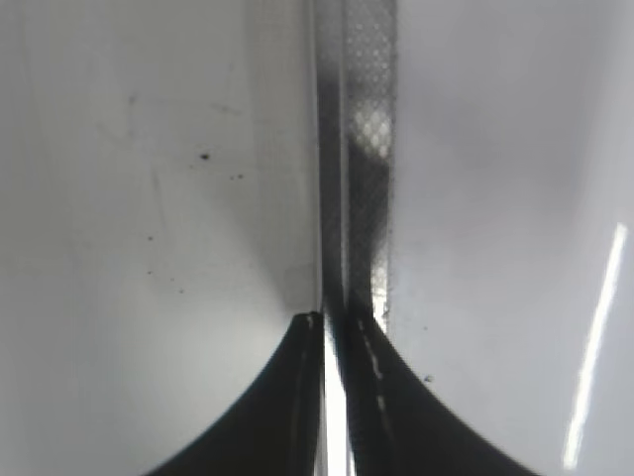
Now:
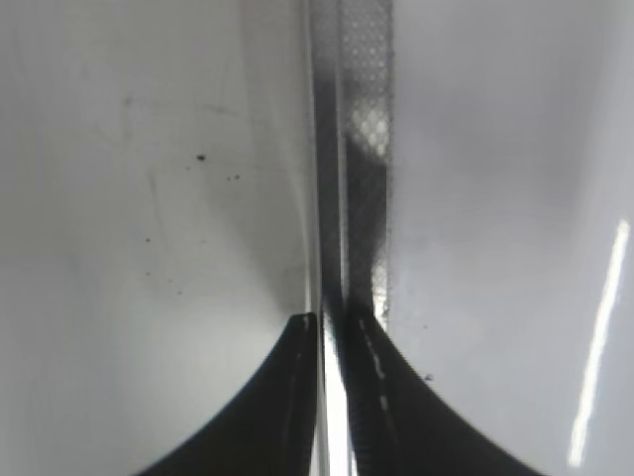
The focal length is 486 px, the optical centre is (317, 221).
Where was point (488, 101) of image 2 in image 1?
[491, 105]
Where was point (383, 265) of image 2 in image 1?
[384, 266]
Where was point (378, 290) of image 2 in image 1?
[379, 291]
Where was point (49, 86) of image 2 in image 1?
[53, 83]
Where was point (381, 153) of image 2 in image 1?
[384, 154]
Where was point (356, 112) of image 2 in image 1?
[359, 113]
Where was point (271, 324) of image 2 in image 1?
[274, 324]
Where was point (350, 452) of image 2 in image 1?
[348, 452]
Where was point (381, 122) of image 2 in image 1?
[384, 123]
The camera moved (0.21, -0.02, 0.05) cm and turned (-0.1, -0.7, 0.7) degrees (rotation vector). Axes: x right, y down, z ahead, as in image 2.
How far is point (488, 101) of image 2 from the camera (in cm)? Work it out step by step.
Match in image 1: (491, 105)
Lens distortion: small
Corrected for the turn = (491, 105) rotated by (0.1, 0.7, -0.7) degrees = (496, 101)
Disparity in x = 496 − 488 = 8 px, too small to triangulate
Depth ≈ 11.1 cm
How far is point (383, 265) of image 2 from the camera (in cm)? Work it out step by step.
Match in image 1: (384, 266)
Lens distortion: small
Corrected for the turn = (384, 266) rotated by (0.1, 0.7, -0.7) degrees = (391, 264)
Disparity in x = 391 − 383 = 8 px, too small to triangulate
Depth ≈ 12.3 cm
